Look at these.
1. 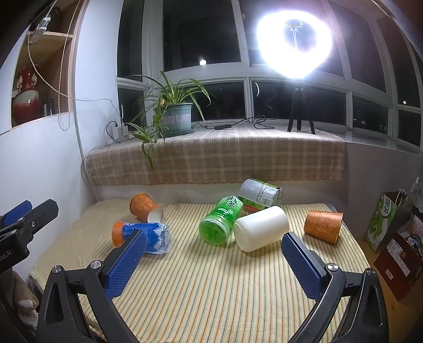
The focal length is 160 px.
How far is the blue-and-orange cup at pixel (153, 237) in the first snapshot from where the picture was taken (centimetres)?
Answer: 28.4 centimeters from the camera.
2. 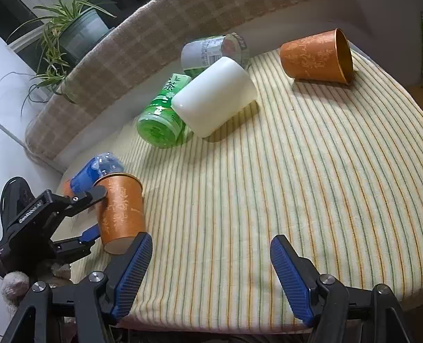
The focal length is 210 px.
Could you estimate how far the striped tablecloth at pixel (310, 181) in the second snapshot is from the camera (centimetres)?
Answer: Around 18.0 centimeters.
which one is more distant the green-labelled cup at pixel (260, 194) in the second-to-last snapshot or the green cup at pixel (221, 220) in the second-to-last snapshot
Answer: The green-labelled cup is the farther one.
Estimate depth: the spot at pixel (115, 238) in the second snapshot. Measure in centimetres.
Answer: 20.2 centimeters.
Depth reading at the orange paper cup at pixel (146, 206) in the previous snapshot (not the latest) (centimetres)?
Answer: Close to 39.2 centimeters.
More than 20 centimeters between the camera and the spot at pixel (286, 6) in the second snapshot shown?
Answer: Yes
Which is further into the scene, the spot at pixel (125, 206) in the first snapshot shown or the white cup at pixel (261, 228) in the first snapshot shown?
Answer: The spot at pixel (125, 206) in the first snapshot shown is further.
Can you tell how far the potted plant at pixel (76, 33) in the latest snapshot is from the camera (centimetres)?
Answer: Somewhere near 38.3 centimeters.
